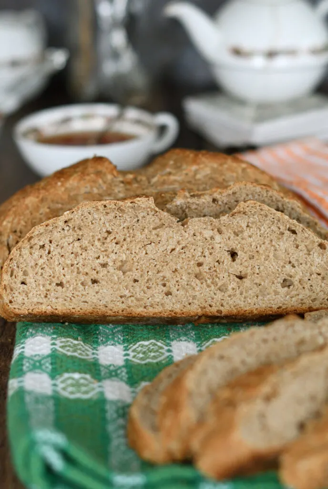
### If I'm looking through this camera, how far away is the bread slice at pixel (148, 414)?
44.5 cm.

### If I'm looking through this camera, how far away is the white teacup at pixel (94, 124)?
77.9 cm.

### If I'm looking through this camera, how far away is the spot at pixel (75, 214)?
54.1 cm.

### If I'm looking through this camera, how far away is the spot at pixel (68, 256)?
54.1 cm.

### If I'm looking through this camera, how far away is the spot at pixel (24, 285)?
54.2 cm.

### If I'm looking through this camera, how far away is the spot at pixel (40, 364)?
49.5 cm.

